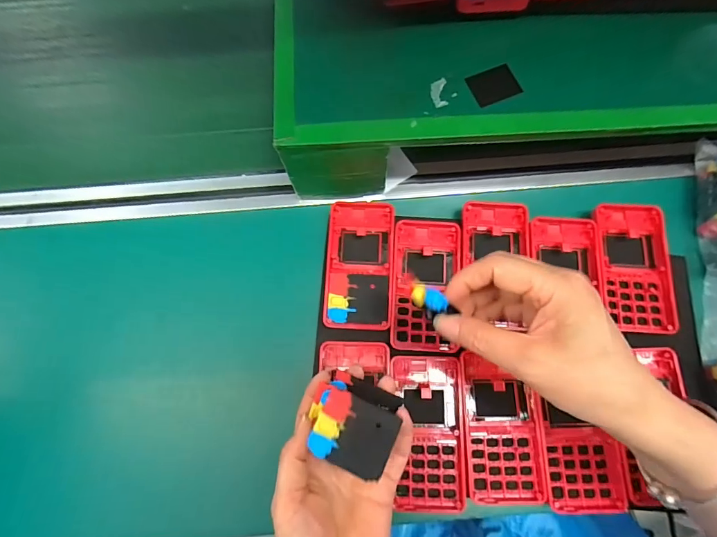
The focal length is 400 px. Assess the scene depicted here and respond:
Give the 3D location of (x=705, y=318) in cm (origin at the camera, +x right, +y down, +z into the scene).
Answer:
(32.6, 4.7, 37.8)

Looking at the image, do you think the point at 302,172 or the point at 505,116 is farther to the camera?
the point at 302,172

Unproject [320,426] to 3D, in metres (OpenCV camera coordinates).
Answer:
(-0.026, 0.109, 0.278)

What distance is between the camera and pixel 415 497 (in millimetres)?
333

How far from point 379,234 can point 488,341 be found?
0.18 m

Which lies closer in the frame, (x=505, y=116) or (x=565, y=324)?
(x=565, y=324)

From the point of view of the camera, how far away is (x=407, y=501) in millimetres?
331

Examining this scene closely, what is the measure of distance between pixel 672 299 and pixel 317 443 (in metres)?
0.34

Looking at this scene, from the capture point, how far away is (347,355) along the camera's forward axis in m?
0.36

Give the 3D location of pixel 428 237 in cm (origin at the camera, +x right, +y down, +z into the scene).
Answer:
(6.8, -3.0, 39.6)

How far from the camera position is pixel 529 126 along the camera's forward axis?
325 millimetres

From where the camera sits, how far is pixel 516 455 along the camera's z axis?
341mm

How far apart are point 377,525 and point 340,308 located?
6.77 inches

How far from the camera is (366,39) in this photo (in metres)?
0.35

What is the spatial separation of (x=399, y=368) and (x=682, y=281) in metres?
0.28

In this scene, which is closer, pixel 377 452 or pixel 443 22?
pixel 377 452

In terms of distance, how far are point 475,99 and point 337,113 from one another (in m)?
0.11

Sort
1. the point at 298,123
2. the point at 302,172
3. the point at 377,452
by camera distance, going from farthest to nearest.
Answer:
the point at 302,172
the point at 298,123
the point at 377,452

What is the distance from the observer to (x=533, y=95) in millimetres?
329

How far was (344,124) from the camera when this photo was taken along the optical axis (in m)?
0.33

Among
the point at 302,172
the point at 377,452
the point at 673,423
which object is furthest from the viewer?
the point at 302,172

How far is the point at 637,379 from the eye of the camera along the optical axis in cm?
21.7

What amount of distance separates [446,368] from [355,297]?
10.3 cm
